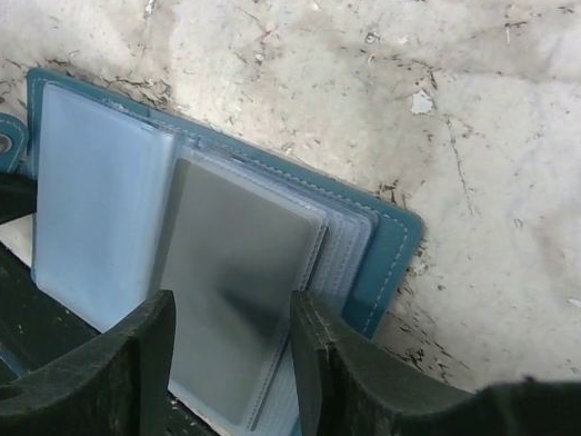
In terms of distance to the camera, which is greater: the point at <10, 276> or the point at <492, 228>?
The point at <10, 276>.
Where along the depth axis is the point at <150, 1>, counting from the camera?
Roughly 6.6 inches.
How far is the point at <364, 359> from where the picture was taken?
Roughly 3.5 inches.
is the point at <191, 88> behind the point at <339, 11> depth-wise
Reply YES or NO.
YES.
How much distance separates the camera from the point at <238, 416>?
Roughly 6.9 inches.
